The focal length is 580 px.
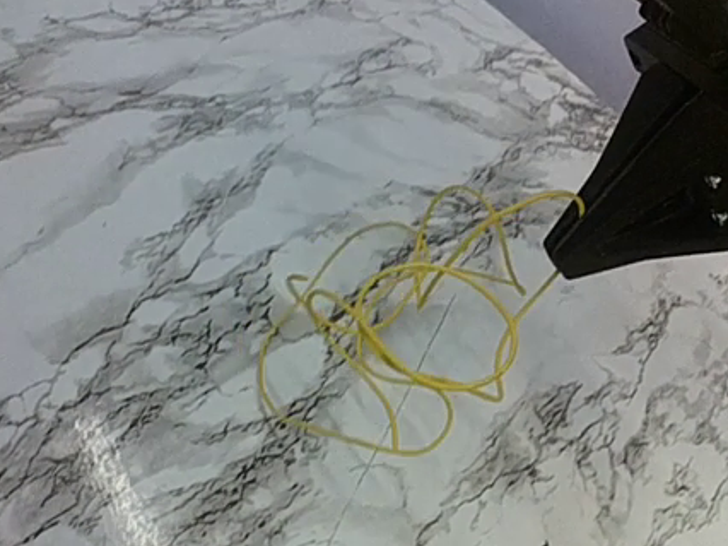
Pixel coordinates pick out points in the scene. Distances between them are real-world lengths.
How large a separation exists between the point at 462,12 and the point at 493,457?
469 millimetres

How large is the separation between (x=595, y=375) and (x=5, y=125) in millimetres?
378

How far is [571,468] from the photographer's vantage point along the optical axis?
26.7 centimetres

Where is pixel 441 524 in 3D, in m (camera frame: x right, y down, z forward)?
(0.033, 0.109, 0.233)

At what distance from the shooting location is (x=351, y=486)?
9.16 inches

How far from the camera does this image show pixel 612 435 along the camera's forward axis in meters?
0.29

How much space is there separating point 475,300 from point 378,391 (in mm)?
86

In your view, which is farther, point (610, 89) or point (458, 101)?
point (610, 89)

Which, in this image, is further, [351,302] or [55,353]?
[351,302]

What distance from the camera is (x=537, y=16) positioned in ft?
2.03

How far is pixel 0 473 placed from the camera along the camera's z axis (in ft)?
0.62

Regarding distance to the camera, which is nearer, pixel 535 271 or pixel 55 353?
pixel 55 353

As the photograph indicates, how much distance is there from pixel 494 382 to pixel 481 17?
433mm

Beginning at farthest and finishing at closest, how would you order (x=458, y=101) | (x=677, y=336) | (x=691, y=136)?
(x=458, y=101) → (x=677, y=336) → (x=691, y=136)

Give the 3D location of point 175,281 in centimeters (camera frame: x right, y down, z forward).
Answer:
(-9.1, 0.4, 26.9)

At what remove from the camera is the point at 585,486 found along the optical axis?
262 mm

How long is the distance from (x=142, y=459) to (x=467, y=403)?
0.15 m

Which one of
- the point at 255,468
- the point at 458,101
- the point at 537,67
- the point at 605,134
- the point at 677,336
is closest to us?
the point at 255,468

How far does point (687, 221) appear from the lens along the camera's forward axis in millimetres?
185

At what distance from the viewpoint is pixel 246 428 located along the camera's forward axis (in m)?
0.24

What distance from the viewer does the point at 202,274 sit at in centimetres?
27.5

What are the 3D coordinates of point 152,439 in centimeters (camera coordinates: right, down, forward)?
(-8.7, 6.7, 22.0)

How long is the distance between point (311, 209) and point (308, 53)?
16.5cm
